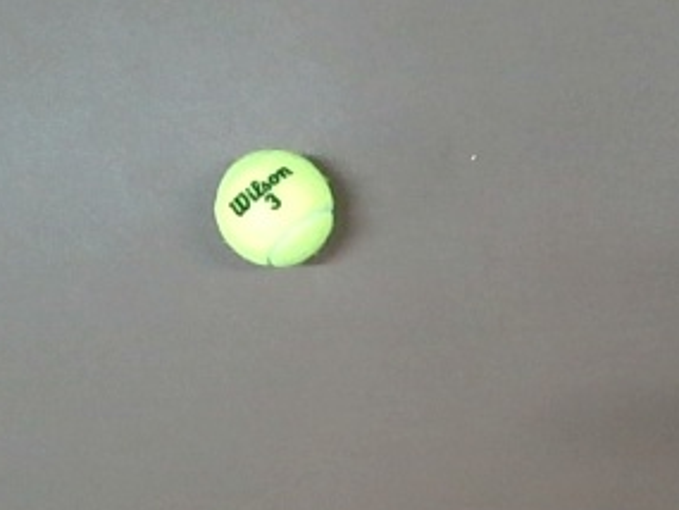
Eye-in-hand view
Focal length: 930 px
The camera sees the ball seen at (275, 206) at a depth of 54.1 centimeters.
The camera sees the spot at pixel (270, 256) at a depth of 55.5 centimeters.
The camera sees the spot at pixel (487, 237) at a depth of 58.8 centimeters.
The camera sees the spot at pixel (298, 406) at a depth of 61.2 centimeters.
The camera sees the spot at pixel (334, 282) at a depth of 60.3 centimeters.
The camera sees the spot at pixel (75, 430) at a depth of 63.4 centimeters.
